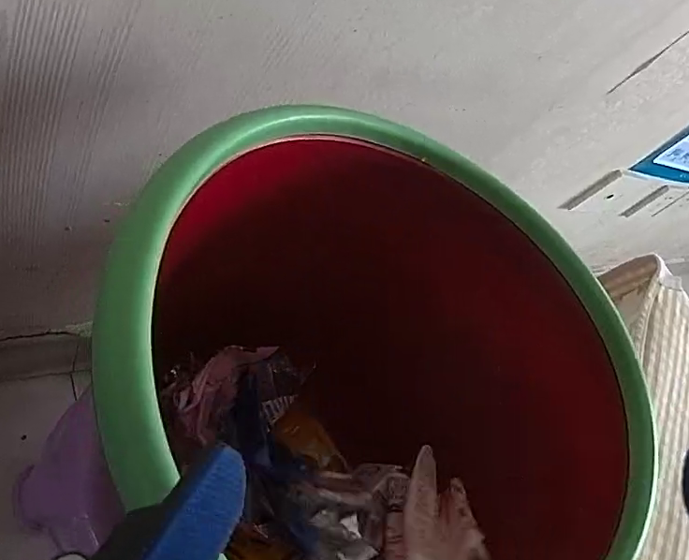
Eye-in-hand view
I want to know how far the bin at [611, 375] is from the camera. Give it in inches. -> 10.4 inches.
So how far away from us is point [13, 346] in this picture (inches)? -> 19.2 inches.
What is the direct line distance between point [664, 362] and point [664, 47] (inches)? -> 9.9 inches.
